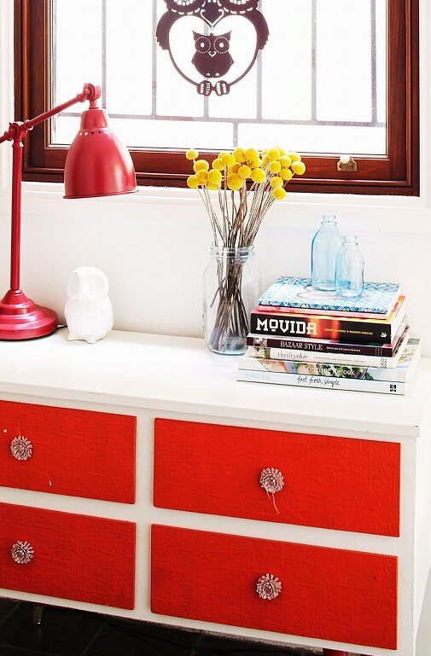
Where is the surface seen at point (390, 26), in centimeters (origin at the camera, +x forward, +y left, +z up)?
(229, -40, 69)

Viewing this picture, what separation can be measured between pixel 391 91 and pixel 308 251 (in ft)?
1.36

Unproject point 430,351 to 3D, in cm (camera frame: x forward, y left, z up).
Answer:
(233, -50, -5)

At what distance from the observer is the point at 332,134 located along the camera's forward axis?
2389mm

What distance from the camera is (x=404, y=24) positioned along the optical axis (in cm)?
227

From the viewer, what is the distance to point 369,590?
1.93 meters

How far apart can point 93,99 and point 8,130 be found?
238mm

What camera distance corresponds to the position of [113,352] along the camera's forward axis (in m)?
2.30

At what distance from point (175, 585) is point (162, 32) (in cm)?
131

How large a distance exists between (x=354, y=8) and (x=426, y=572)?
1.31 m

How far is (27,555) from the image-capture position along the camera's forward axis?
83.8 inches

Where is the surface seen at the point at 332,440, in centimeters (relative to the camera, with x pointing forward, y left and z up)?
(191, -22, -21)

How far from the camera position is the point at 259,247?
2.41 meters

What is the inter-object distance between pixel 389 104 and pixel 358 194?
0.22 metres

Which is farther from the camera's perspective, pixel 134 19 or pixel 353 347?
pixel 134 19

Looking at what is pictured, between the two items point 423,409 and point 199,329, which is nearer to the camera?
point 423,409

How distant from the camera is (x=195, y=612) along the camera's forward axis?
6.71 ft

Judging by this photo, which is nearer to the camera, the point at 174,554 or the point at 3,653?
the point at 174,554

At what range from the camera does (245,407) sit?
1935 millimetres

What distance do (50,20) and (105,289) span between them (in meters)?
0.71

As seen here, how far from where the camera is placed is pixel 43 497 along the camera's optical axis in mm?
2115
